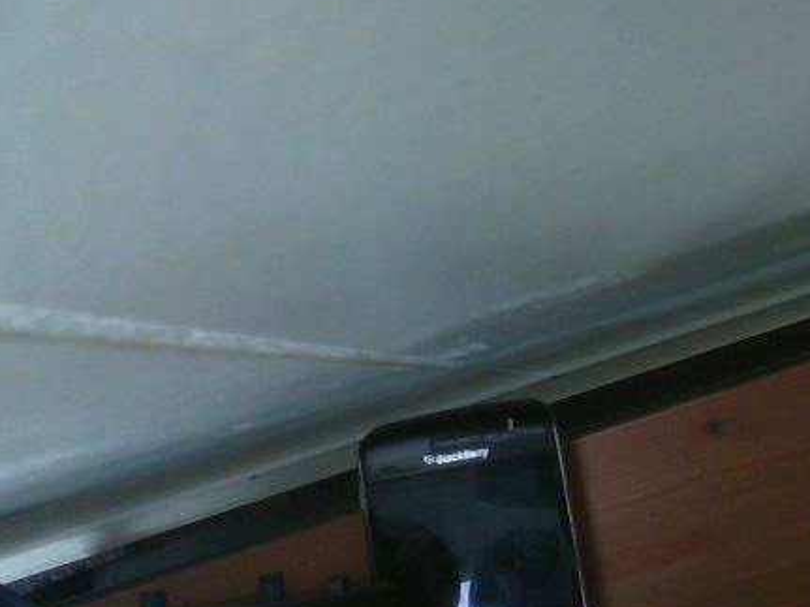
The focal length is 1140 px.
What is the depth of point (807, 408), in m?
0.351
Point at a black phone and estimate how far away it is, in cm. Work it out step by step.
Pixel: (472, 551)
Edges: (373, 558), (569, 523)
Apparent size = √((569 − 373)² + (558 − 523)²) = 199 px
Actual size ≈ 5.8 cm
Distance = focal length × actual size / apparent size = 1140 × 5.8 / 199 = 33.2 cm
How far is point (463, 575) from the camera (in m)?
0.335
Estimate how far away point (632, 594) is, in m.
0.343
